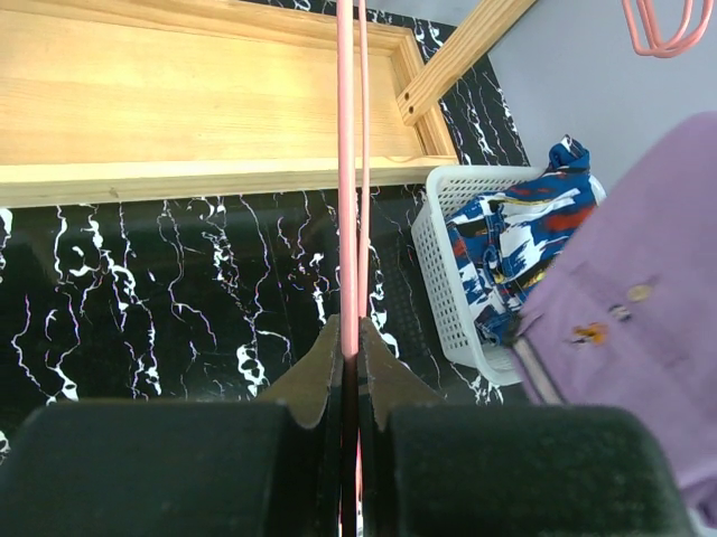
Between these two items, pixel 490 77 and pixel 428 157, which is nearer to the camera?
pixel 428 157

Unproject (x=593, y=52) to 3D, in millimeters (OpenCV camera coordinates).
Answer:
(374, -355, 693)

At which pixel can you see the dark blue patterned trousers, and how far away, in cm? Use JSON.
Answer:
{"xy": [517, 239], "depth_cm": 61.6}

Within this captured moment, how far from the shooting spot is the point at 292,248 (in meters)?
0.519

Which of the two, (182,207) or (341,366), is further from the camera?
(182,207)

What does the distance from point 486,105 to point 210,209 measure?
1.778 feet

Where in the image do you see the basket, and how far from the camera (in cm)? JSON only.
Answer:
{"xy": [447, 285], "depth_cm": 51.6}

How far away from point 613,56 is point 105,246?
2.472ft

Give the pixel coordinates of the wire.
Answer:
(348,201)

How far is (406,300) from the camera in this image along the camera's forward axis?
57.0 centimetres

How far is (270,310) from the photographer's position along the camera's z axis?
0.484m

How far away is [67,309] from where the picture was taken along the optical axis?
0.396m

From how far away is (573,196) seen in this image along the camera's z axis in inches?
24.33

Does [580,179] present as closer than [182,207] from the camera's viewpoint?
No

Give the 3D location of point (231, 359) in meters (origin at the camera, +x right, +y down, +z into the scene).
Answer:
(-0.132, 0.090, 0.449)

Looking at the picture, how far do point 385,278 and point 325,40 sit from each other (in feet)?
1.157

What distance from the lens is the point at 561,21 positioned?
729mm

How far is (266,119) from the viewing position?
0.550 meters

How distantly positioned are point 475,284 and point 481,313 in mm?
39

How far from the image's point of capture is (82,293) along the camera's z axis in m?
0.406
